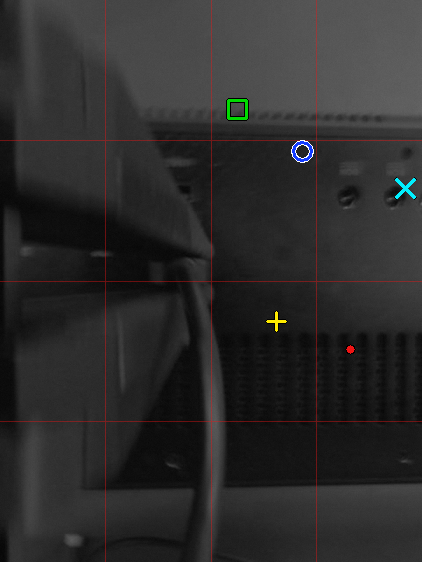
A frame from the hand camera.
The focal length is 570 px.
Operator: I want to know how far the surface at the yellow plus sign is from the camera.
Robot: ~6.8 in
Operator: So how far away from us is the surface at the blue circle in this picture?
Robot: ~6.8 in
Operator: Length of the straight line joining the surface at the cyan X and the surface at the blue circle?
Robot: ~1.3 in
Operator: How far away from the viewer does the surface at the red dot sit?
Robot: ~6.9 in
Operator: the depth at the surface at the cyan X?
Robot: ~6.8 in
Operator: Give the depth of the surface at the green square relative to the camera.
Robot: ~13.7 in
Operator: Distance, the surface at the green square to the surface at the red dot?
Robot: ~8.5 in
